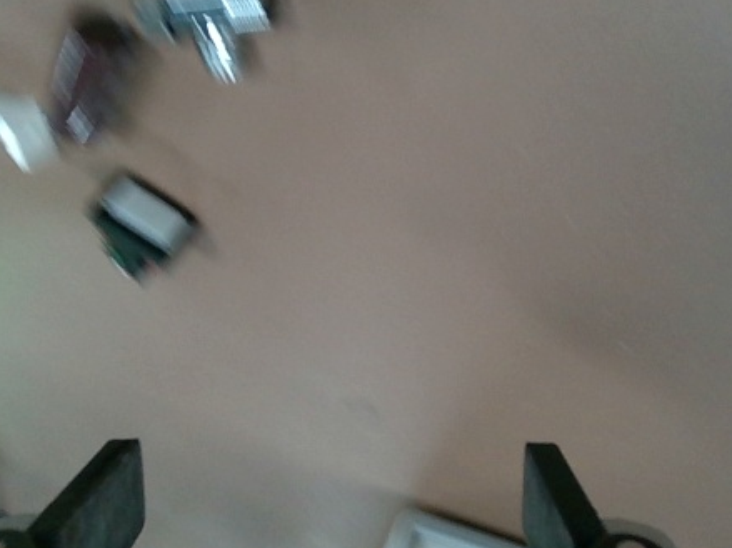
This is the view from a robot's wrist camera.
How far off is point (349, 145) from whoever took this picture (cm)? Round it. About 31 cm
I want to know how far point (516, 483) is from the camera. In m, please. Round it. About 0.44 m
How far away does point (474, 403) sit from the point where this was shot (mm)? About 401 mm
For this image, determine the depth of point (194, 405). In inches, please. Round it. About 19 in
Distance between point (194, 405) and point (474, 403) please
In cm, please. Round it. About 21 cm
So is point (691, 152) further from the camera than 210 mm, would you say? Yes
